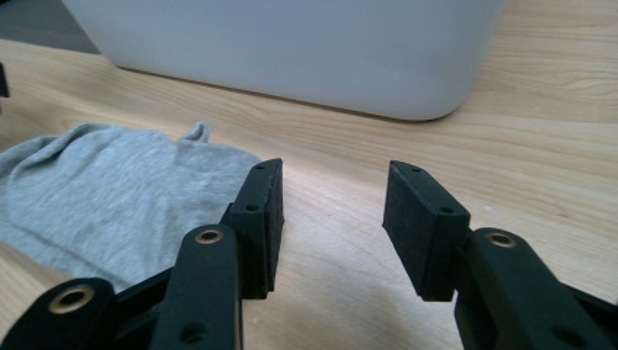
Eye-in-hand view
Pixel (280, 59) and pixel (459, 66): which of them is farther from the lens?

pixel (280, 59)

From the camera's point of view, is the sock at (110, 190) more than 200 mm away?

no

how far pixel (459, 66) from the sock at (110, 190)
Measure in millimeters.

178 mm

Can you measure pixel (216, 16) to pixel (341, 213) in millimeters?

126 mm

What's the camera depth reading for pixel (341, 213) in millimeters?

146 mm

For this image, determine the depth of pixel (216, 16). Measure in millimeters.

172 mm

